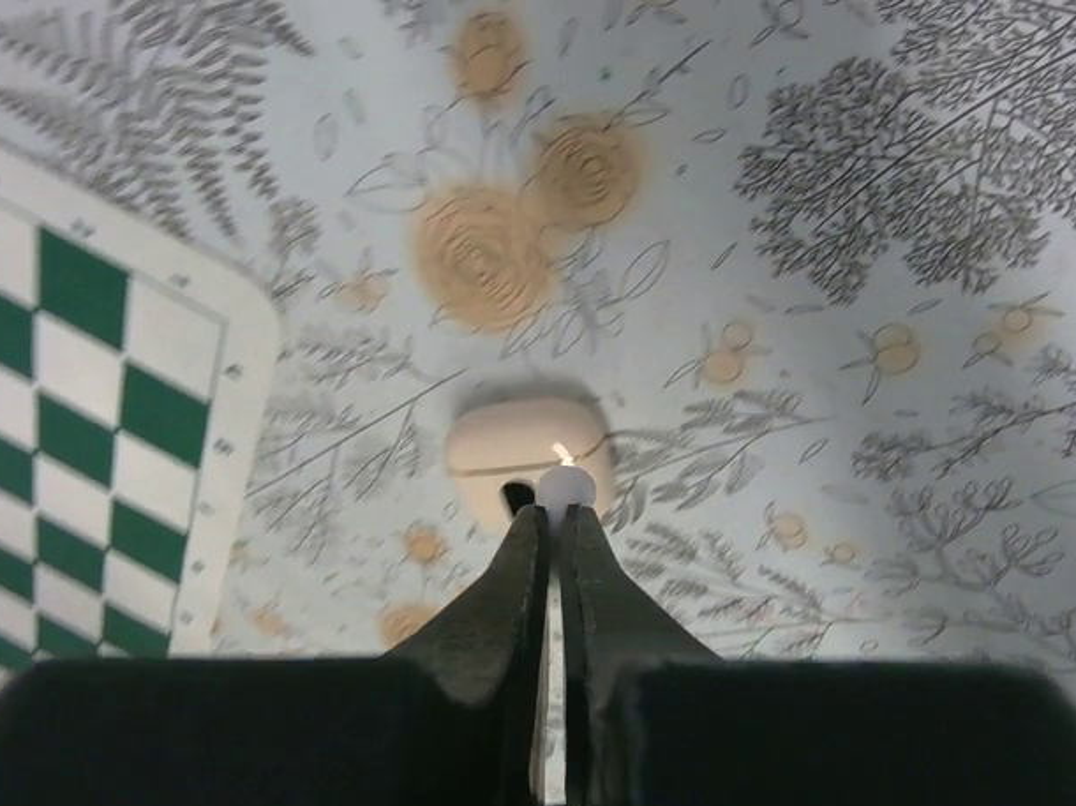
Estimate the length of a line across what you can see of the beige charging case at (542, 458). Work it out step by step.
True size ≈ 5.0 cm
Edges: (453, 475), (607, 447)
Apparent size = √((607 − 453)² + (475 − 447)²) = 157 px
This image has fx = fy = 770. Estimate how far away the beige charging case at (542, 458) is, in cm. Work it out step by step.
Distance = focal length × true size / apparent size = 770 × 5.0 / 157 = 24.5 cm
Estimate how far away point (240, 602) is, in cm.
34.0
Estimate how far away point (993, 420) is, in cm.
21.3
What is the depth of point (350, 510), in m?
0.294
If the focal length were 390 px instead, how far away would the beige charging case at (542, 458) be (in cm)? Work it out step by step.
Distance = focal length × true size / apparent size = 390 × 5.0 / 157 = 12.4 cm
